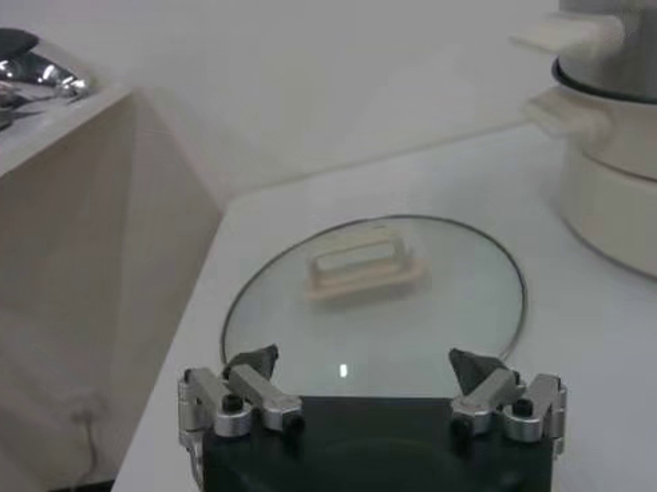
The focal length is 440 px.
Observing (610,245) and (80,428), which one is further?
(80,428)

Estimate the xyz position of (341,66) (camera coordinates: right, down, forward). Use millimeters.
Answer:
(19, -249, 610)

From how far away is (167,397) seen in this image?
38.3 centimetres

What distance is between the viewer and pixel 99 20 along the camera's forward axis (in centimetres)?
58.4

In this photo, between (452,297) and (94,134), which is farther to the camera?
(94,134)

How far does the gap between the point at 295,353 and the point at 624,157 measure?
298 mm

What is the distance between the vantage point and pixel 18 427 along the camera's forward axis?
1027 mm

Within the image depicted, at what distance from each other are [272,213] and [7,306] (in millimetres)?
587

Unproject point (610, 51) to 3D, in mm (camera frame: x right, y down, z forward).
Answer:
(182, -125, 273)

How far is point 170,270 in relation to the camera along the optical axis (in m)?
0.795

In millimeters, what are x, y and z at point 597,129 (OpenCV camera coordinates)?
(193, -84, 306)

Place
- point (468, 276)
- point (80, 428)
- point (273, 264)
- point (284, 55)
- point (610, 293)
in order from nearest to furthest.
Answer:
point (610, 293) → point (468, 276) → point (273, 264) → point (284, 55) → point (80, 428)

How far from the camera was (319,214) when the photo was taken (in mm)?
579

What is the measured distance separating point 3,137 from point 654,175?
0.567 metres

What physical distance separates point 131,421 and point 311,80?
0.859m

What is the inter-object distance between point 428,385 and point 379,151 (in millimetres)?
432

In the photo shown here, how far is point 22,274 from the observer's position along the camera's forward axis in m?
0.802

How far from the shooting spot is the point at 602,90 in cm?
29.8

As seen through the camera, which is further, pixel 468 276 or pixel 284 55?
pixel 284 55

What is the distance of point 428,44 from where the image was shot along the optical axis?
1.945 feet

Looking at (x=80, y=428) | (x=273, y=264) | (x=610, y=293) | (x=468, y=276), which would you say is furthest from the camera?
(x=80, y=428)

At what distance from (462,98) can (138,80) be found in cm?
45.9

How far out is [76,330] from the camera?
2.863 ft
